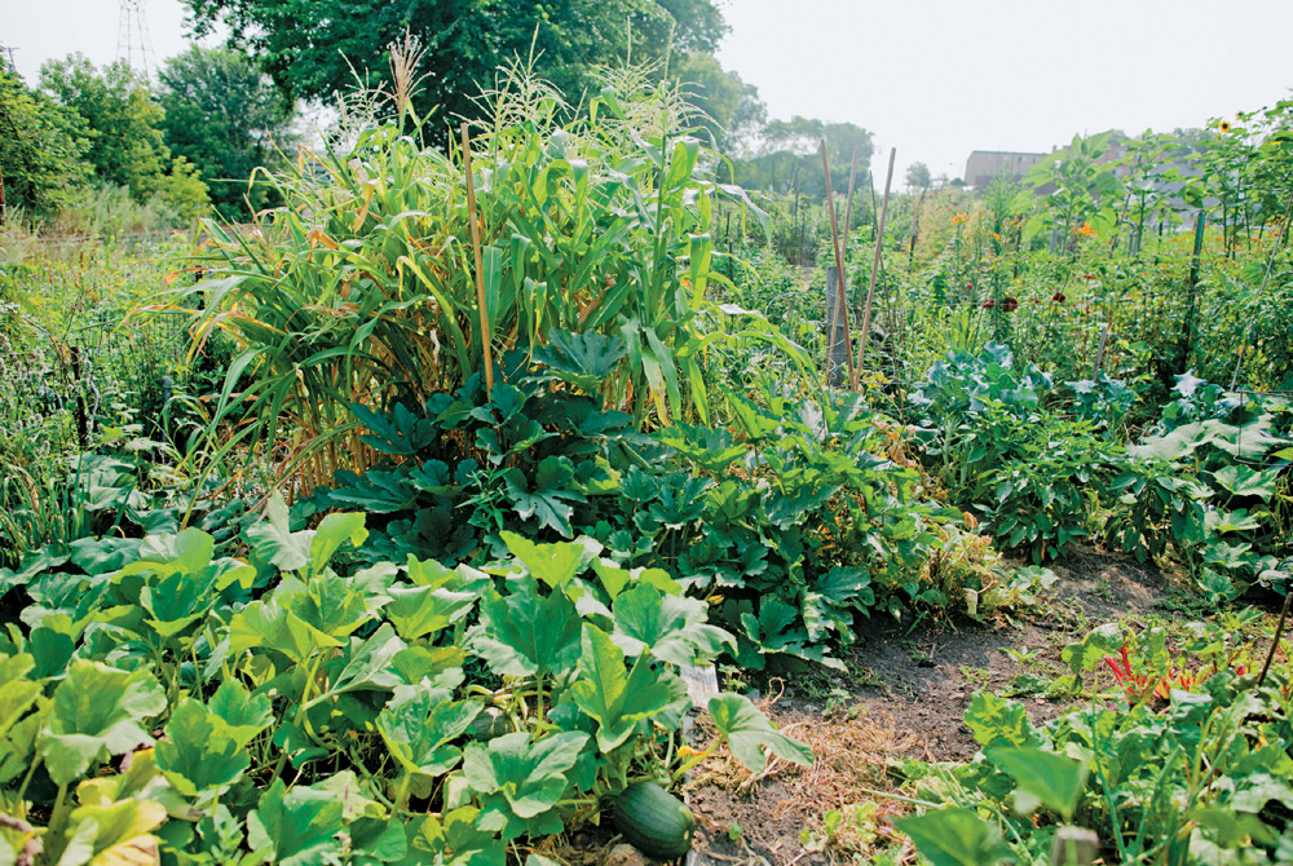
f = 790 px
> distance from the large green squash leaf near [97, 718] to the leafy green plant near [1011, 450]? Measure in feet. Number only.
9.8
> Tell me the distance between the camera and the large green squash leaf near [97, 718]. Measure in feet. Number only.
4.3
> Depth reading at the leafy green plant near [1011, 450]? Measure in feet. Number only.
10.2
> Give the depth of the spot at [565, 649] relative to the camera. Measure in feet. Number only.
5.3
